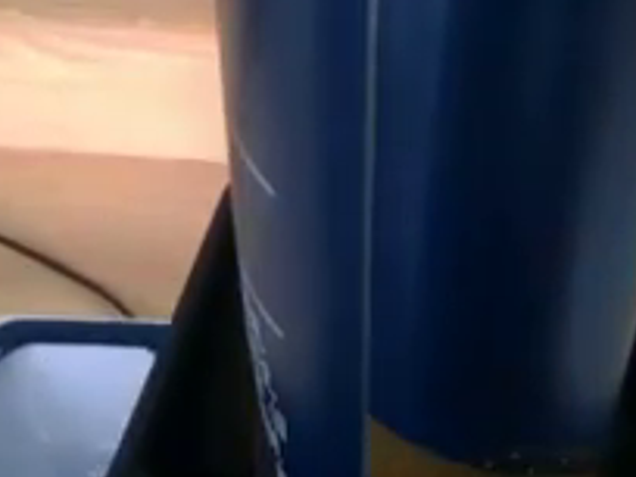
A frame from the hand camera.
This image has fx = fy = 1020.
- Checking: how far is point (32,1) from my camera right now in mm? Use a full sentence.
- In camera coordinates, point (32,1) has a depth of 658 millimeters.
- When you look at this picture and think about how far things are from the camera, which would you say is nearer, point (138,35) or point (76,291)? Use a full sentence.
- Measured from the camera, the closer of point (138,35) and point (76,291) is point (76,291).
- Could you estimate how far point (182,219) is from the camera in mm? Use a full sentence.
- Looking through the camera, point (182,219) is about 602 millimeters away.
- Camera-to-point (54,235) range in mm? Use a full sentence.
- The depth of point (54,235) is 607 millimeters.
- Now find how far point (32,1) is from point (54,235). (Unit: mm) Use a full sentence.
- Measured in 3D, the distance from point (54,235) to point (32,1) is 163 millimeters.
